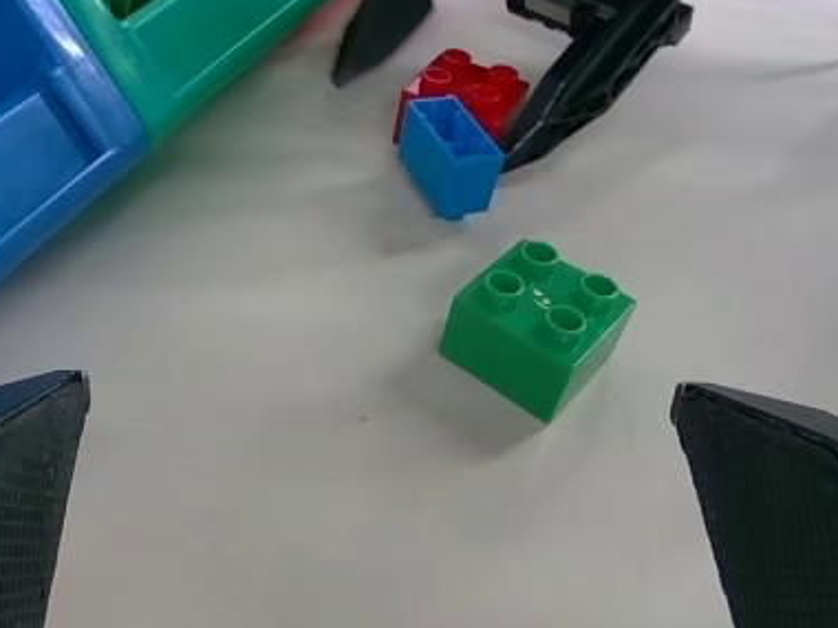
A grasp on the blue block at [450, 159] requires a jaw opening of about 25 millimeters.
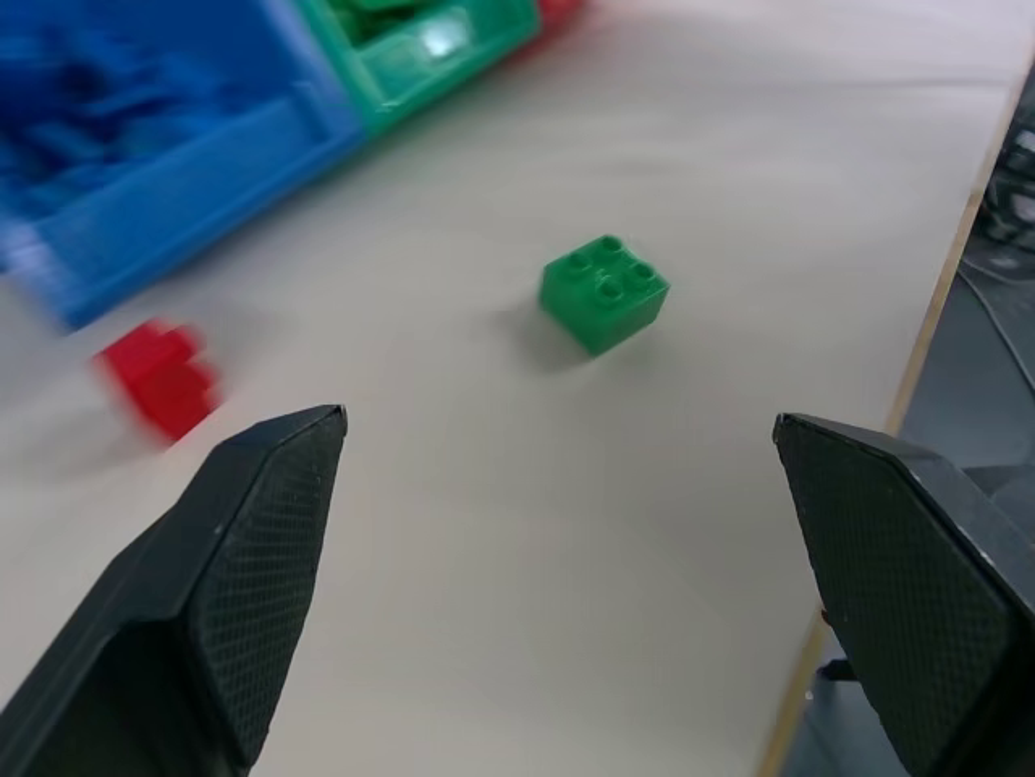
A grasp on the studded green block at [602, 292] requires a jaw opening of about 35 millimeters.
